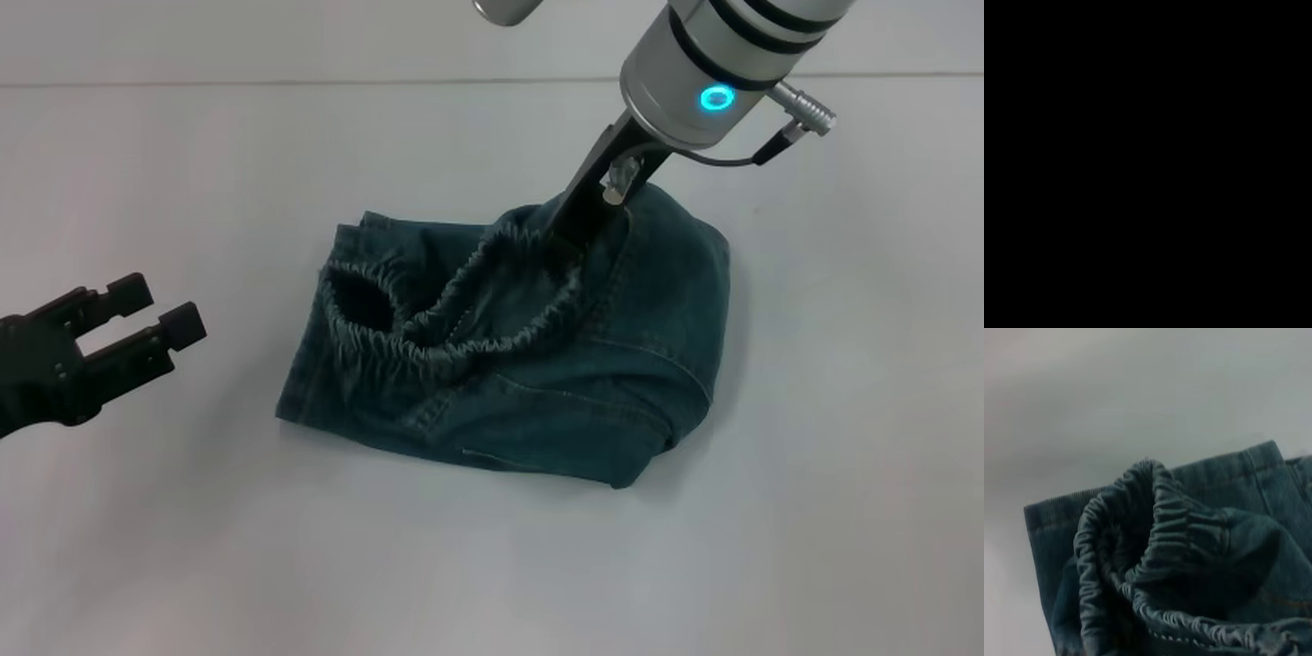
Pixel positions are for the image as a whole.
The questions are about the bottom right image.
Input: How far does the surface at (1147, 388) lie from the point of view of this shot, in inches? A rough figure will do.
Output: The camera is 14in from the surface at (1147, 388).
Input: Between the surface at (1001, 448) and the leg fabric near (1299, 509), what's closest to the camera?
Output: The leg fabric near (1299, 509) is in front.
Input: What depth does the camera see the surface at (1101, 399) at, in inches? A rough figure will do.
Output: It's about 14in away.
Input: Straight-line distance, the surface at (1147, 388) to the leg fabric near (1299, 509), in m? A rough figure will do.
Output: Looks like 0.14m.
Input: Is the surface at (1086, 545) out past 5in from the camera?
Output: yes
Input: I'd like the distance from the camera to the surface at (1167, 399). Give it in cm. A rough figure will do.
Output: Close to 34cm.
